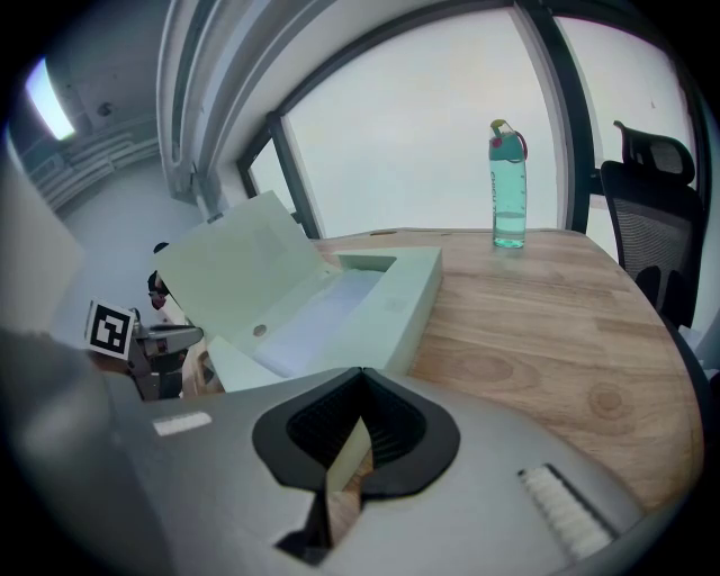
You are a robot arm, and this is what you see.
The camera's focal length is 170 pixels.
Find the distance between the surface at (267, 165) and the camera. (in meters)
Approx. 1.293 meters
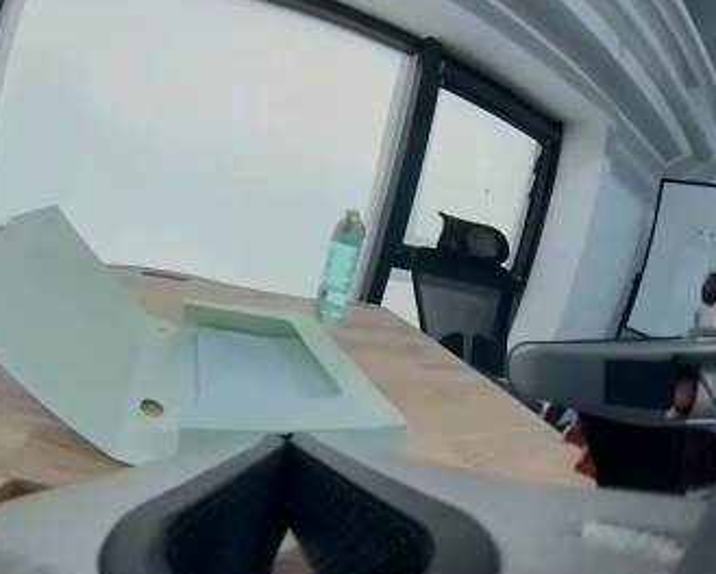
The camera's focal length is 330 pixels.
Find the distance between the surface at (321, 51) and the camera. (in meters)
Approx. 1.058 meters
